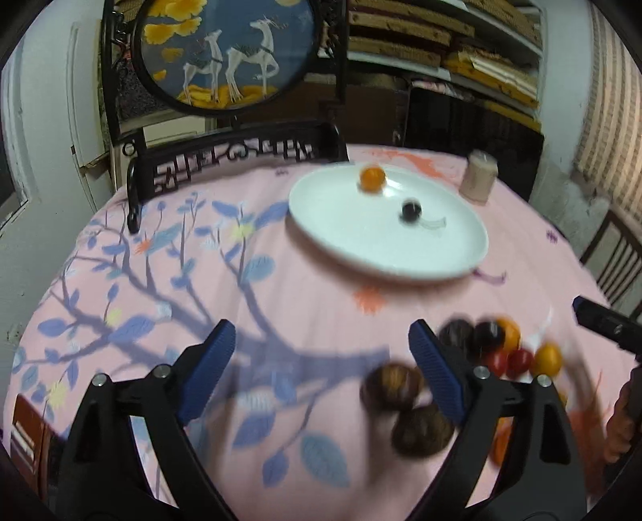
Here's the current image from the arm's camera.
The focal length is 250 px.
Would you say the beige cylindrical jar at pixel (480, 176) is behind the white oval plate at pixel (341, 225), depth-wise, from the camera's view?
yes

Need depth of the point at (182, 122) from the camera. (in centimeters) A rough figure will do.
Close to 89 centimeters.

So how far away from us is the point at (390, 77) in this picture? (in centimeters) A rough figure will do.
It's roughly 93 centimeters from the lens.

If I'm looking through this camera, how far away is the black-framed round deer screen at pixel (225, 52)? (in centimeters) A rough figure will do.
Around 25 centimeters.

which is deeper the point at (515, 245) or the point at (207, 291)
The point at (515, 245) sits farther back.

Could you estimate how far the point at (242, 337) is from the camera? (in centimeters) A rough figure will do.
Around 18 centimeters.

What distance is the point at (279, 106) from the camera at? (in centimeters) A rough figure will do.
Roughly 95 centimeters.

